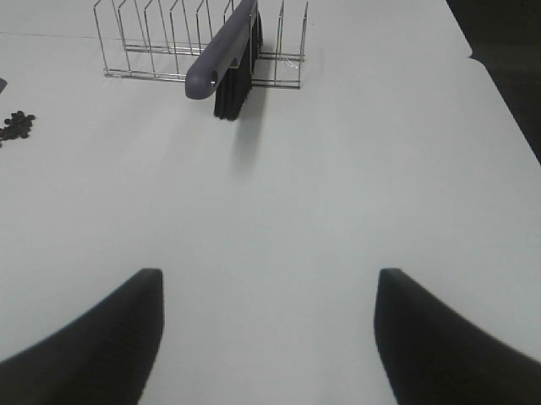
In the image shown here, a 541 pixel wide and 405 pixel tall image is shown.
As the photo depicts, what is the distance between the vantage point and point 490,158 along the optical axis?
539 mm

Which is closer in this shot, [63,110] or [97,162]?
[97,162]

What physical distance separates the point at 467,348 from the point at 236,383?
301 mm

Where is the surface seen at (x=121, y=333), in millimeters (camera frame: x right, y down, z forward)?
(-30, 29, 86)

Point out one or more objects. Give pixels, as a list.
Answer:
- wire rack [153, 43]

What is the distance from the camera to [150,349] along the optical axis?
10.6 cm

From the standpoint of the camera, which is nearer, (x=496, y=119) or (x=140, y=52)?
(x=496, y=119)

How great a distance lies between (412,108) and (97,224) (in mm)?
447

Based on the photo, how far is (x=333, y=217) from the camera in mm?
466

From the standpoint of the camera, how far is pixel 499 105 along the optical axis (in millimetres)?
621

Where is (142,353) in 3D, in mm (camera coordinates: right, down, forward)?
(-30, 38, 99)

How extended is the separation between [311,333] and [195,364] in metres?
0.102

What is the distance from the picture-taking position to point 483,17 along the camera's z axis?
8.752 feet

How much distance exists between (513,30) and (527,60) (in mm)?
348

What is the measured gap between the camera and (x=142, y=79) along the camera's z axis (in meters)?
0.650

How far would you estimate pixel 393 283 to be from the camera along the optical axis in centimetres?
10.7

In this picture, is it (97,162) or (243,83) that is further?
(243,83)

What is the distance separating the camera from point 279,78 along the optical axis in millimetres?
660
